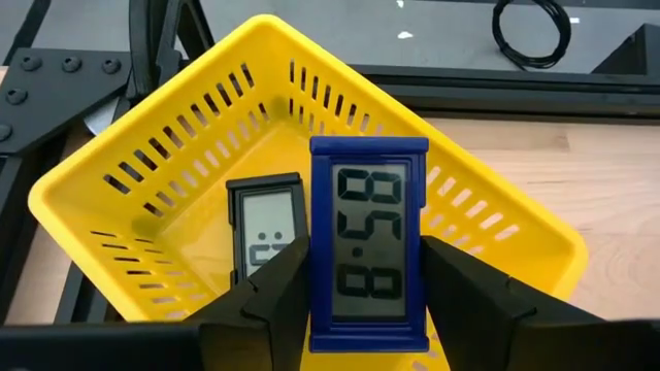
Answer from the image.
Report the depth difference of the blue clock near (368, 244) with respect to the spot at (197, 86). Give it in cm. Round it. -3 centimetres
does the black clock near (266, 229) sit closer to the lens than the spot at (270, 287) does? Nope
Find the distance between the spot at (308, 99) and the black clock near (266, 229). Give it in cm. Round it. 6 centimetres
